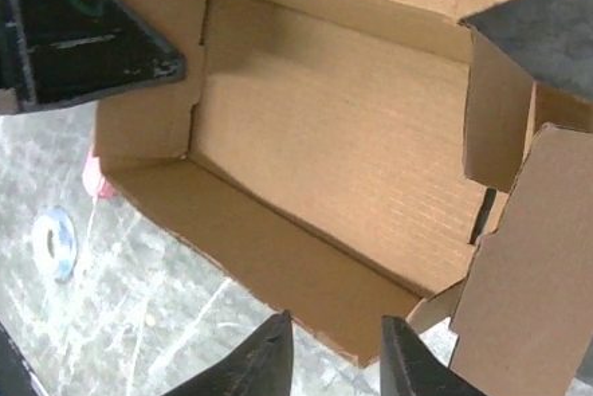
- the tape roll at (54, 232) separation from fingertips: 334mm
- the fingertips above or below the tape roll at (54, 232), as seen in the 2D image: below
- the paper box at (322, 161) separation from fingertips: 121mm
